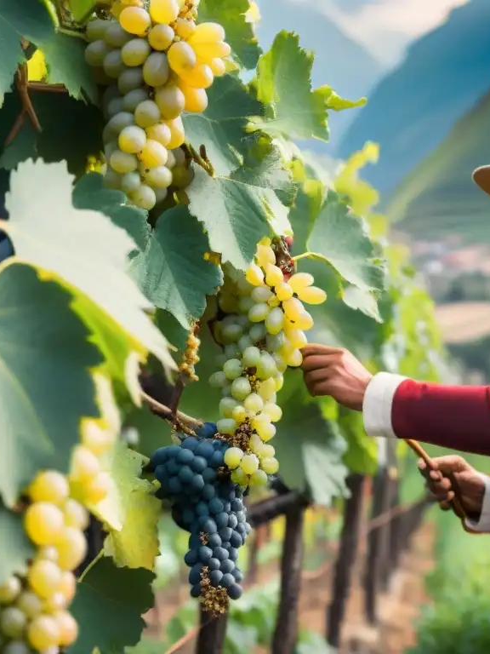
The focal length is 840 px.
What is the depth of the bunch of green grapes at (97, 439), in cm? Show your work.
Edges: (102, 374), (86, 506)
Physical span ≈ 9.9 cm
Span in pixels = √((102 − 86)² + (506 − 374)²) = 133 px
Depth = focal length × physical span / span in pixels = 840 × 9.9 / 133 = 62.5 cm
